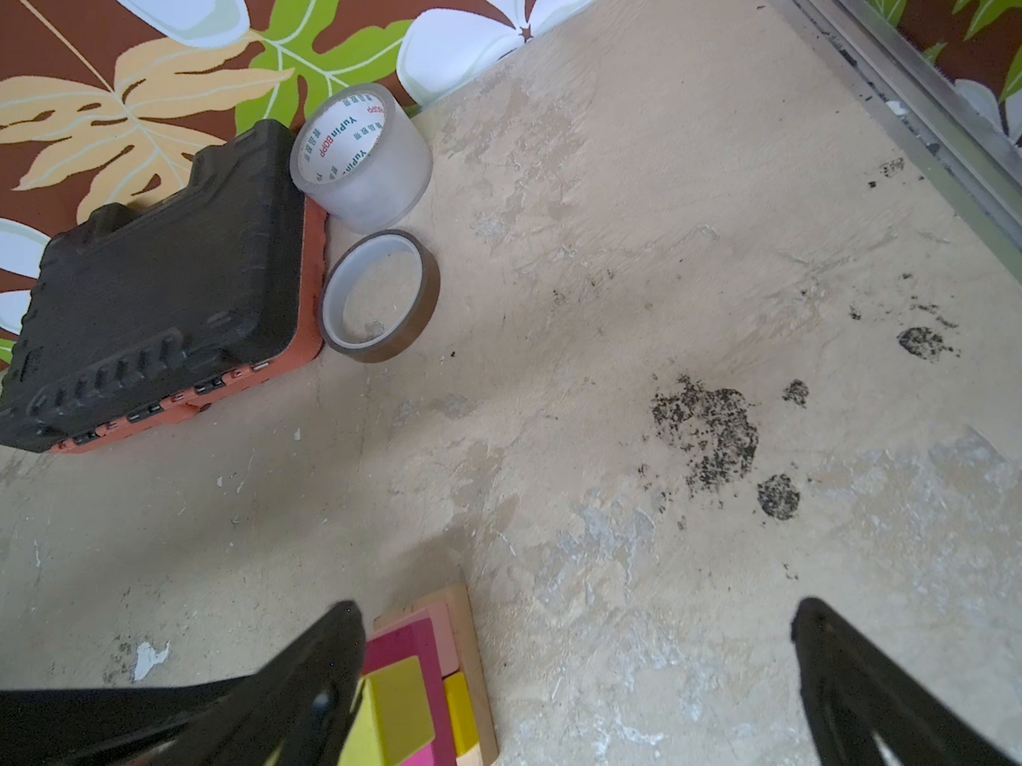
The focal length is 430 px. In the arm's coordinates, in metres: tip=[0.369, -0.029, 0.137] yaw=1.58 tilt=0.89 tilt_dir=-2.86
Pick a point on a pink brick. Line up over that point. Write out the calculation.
Pink brick: at (441, 630)
Spot straight below the gripper: (654, 592)
Offset right in the picture ≈ -0.099 m
Offset up in the picture ≈ -0.015 m
Picture right, in the arm's axes = (cos(yaw), sin(yaw)) = (cos(1.58), sin(1.58)) = (-0.009, 1.000)
Picture up, in the arm's axes = (-sin(yaw), cos(yaw)) = (-1.000, -0.009)
Move = offset right × picture right + offset up × picture up = -0.099 × (-0.009, 1.000) + (-0.015) × (-1.000, -0.009) = (0.016, -0.099) m
New position = tip + move = (0.369, -0.029) + (0.016, -0.099) = (0.385, -0.128) m
Length of the move = √(0.016² + (-0.099)²) = 0.100 m
Lined up to begin with (within 0.02 m)? 0.100 ≥ 0.02, so no
